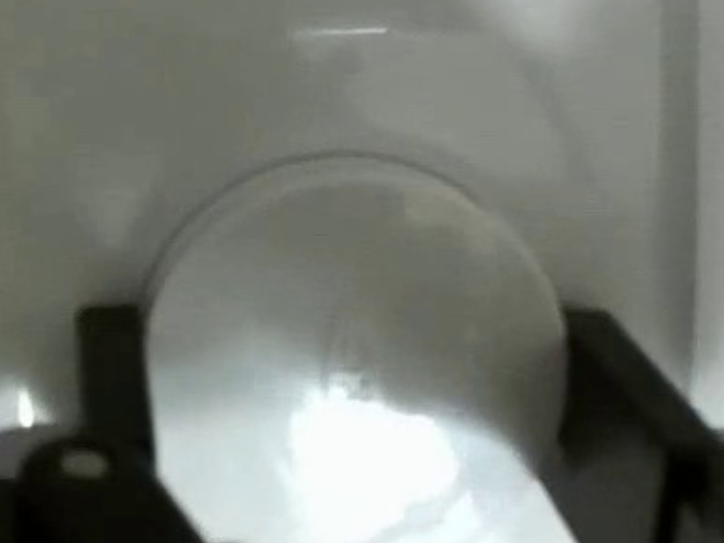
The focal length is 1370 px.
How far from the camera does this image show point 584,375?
0.160 m

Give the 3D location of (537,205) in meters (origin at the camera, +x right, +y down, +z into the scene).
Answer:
(0.020, -0.008, 0.169)

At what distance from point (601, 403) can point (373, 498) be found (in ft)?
0.093

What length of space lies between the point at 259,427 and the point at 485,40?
5.1 cm

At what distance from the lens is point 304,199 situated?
15.5cm

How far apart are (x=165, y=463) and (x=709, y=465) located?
0.059 meters

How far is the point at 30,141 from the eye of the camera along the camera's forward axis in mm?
157

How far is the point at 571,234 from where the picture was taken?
17.1 centimetres

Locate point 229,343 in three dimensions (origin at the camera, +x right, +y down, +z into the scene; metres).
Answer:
(-0.015, 0.008, 0.157)

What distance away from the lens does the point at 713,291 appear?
176 mm

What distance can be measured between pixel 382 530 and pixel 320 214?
0.039m

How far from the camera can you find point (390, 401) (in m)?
0.161

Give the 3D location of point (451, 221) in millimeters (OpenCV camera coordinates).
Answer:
(10, -6, 159)

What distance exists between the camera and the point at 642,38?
0.542 feet

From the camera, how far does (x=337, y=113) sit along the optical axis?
0.161m

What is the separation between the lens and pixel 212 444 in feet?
0.522
